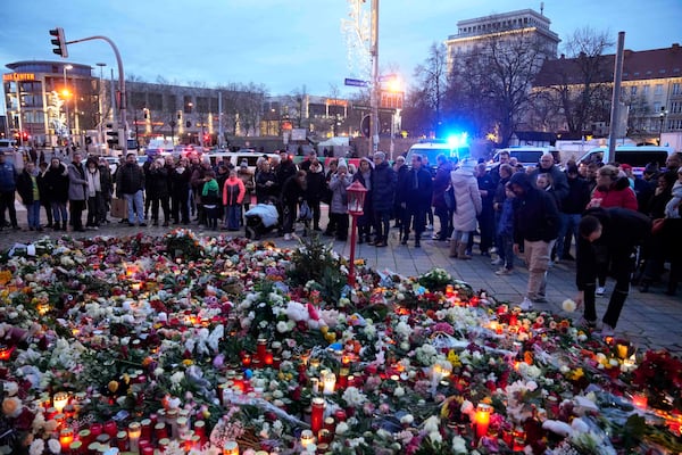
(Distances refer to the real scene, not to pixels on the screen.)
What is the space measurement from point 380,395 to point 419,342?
3.50 ft

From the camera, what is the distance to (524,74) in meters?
44.3

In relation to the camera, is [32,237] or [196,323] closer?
[196,323]

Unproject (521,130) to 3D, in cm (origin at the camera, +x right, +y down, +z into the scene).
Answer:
(2068, -1115, 5844)

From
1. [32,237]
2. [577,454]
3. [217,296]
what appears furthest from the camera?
[32,237]

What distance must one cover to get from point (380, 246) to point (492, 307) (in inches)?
194

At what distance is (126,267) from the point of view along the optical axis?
770 cm

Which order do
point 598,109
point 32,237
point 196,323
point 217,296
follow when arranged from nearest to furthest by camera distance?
point 196,323 → point 217,296 → point 32,237 → point 598,109

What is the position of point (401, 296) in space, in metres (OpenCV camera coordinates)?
(0.77, 0.87, 6.43)

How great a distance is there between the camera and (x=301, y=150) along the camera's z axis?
130 feet

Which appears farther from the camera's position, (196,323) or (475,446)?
(196,323)

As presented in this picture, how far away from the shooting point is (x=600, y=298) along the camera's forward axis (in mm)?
7551

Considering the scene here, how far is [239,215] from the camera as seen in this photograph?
13109 mm

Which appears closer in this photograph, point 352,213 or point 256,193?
point 352,213

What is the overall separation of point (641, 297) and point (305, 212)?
728 cm

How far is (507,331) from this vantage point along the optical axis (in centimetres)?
559

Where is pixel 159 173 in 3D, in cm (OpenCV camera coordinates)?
(-473, -141, 1328)

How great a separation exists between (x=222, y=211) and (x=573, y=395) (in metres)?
10.9

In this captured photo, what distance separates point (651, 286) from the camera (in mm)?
8484

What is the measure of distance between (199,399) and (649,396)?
3.54 meters

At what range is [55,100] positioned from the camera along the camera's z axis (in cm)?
6888

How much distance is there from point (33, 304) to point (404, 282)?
15.1ft

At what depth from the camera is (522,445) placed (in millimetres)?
3377
